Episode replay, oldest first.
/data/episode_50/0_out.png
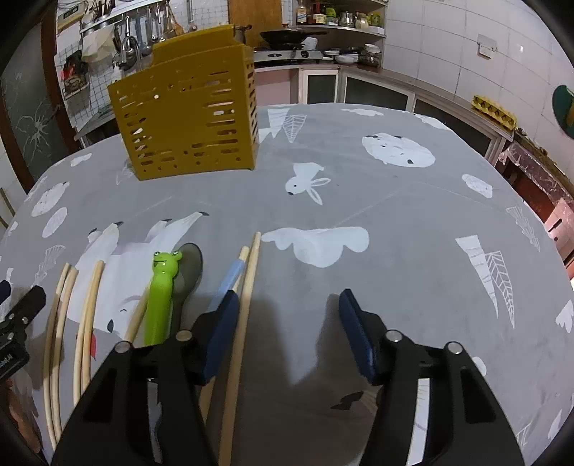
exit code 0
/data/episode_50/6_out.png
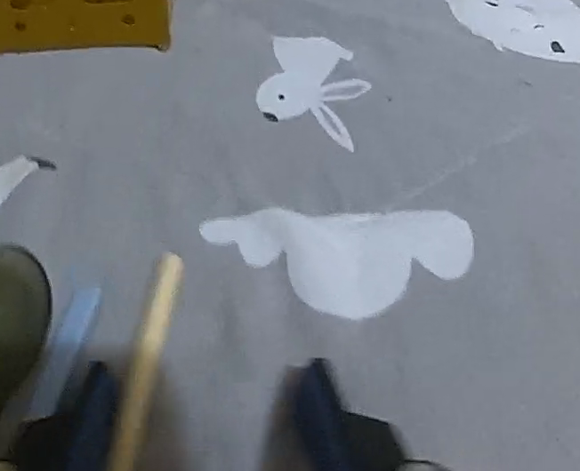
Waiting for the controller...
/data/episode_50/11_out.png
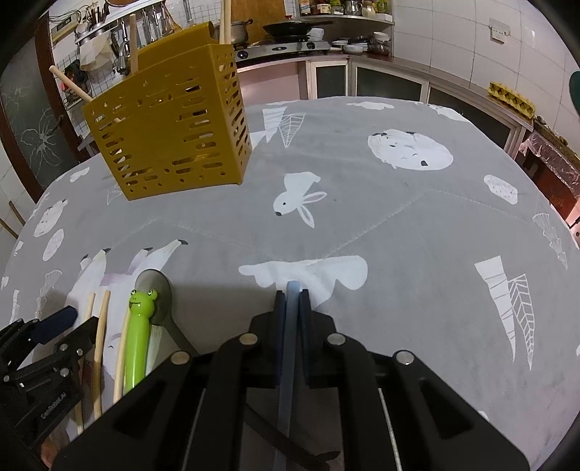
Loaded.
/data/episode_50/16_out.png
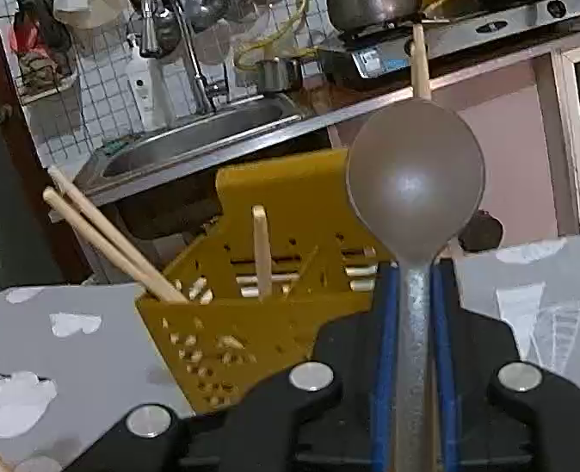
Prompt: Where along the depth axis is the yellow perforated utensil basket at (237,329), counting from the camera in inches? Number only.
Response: 9.7

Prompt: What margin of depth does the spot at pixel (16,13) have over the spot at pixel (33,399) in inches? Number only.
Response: 35.3

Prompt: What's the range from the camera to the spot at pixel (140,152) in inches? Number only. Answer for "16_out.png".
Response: 51.0

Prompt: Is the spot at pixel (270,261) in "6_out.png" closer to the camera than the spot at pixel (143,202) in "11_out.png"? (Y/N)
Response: Y

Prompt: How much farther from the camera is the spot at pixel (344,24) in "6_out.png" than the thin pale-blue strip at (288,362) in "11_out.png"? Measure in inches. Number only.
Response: 4.9

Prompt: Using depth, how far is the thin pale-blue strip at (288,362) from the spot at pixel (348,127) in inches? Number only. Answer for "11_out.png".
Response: 10.4

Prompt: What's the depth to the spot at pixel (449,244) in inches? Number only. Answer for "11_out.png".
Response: 5.4

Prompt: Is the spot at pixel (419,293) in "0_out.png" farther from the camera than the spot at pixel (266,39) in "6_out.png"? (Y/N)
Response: N

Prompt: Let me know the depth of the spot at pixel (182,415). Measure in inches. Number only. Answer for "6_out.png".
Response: 4.7

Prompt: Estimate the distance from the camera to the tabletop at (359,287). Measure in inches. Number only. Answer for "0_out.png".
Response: 5.3

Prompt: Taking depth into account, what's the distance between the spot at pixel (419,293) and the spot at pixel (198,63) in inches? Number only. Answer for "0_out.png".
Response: 10.1

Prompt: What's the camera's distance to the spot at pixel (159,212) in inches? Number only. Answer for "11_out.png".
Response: 7.4

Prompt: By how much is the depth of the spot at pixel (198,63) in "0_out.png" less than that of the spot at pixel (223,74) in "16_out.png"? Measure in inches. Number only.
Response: 53.9

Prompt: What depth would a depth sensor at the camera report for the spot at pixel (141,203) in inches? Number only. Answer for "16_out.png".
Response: 46.0

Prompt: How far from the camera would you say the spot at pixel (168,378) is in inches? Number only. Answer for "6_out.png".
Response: 4.9

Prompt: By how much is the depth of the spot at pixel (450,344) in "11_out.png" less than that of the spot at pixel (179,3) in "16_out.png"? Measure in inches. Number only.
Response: 48.5

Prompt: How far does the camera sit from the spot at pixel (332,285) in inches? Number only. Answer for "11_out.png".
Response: 5.1

